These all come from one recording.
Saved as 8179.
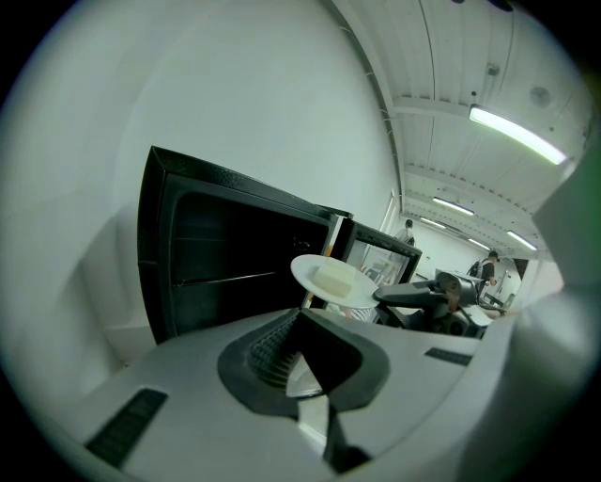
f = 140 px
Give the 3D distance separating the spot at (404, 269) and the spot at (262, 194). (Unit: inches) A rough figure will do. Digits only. 22
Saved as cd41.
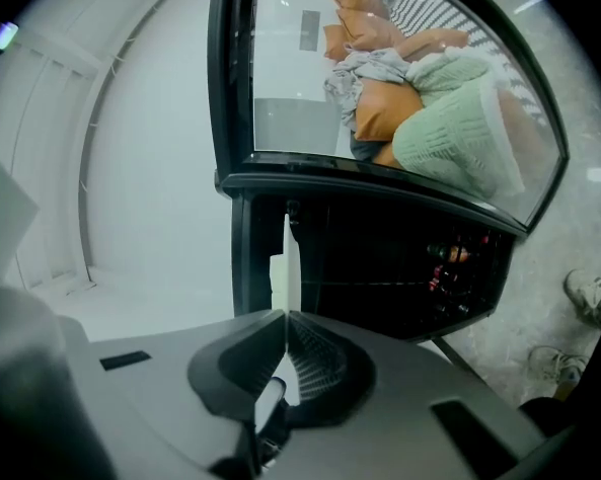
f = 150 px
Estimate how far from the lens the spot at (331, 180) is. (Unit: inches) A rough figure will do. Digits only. 7
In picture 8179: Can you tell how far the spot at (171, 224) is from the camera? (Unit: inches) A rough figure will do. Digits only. 4
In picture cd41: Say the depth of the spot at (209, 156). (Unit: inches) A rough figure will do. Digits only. 25
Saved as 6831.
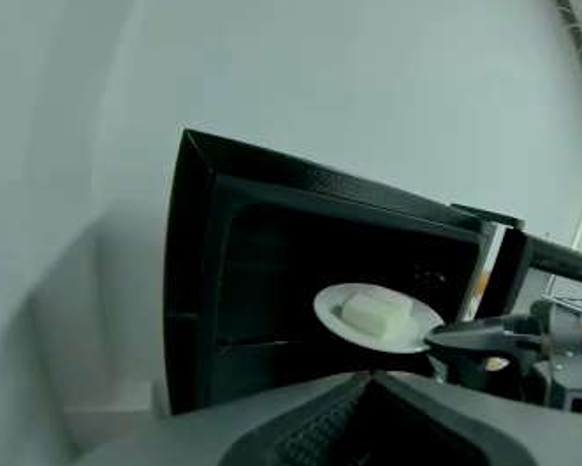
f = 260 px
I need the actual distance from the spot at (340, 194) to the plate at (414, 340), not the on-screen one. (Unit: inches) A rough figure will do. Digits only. 6
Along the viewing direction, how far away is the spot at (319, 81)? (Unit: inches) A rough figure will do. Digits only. 25
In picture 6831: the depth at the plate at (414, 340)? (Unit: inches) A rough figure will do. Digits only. 9
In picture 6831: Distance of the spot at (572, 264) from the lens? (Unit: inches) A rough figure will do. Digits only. 9
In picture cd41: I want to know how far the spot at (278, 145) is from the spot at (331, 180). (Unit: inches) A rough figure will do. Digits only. 3
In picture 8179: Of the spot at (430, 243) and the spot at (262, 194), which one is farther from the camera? spot at (430, 243)
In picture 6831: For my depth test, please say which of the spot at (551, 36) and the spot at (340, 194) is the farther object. spot at (551, 36)
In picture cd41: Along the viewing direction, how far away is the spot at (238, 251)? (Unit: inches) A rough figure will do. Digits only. 10
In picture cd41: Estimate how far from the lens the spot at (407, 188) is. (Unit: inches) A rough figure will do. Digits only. 8
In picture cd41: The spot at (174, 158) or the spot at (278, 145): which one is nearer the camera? spot at (278, 145)
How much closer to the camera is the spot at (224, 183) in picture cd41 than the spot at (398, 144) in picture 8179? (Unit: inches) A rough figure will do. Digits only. 63
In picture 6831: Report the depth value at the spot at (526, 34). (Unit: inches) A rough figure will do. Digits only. 32
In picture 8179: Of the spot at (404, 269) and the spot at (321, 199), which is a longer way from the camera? spot at (321, 199)
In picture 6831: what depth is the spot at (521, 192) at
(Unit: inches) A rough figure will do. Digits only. 44
